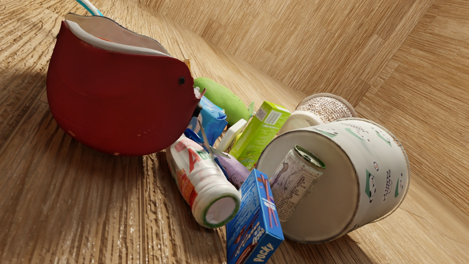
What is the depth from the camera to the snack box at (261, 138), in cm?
67.4
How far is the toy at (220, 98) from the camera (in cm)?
89.4
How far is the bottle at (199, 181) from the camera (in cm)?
51.4
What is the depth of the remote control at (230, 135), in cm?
78.4
